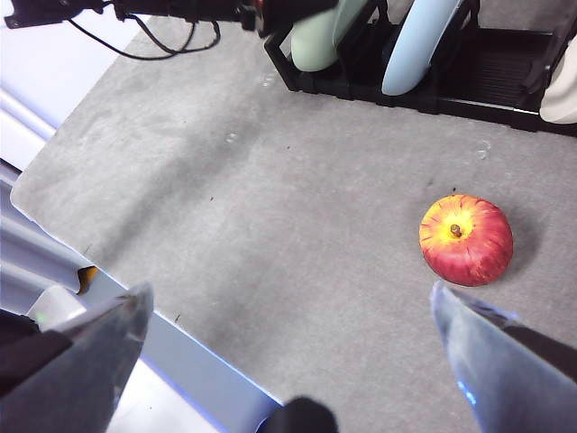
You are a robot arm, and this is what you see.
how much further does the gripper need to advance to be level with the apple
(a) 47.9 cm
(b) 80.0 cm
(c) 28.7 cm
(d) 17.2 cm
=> (d) 17.2 cm
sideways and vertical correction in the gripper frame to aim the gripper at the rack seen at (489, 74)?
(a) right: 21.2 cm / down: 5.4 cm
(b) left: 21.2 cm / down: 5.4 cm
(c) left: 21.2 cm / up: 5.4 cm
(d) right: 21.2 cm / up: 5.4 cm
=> (d) right: 21.2 cm / up: 5.4 cm
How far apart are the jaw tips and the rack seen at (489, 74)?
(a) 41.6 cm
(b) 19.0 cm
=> (a) 41.6 cm
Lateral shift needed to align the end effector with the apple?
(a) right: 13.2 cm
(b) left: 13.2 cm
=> (a) right: 13.2 cm
